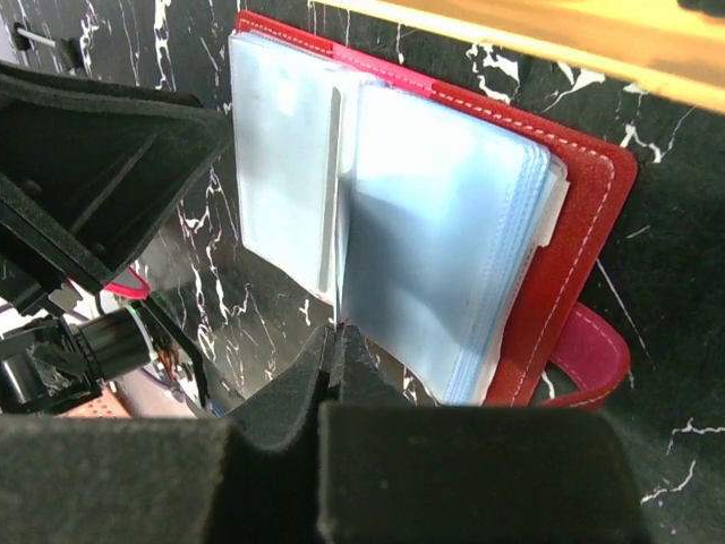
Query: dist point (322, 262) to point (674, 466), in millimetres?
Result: About 132 mm
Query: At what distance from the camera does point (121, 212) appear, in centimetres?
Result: About 18.0 cm
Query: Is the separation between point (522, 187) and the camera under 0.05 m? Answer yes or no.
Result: No
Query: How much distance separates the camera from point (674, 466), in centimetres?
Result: About 12.7 cm
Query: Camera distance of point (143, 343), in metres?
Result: About 0.460 m
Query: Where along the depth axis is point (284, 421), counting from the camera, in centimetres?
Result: About 7.5 cm
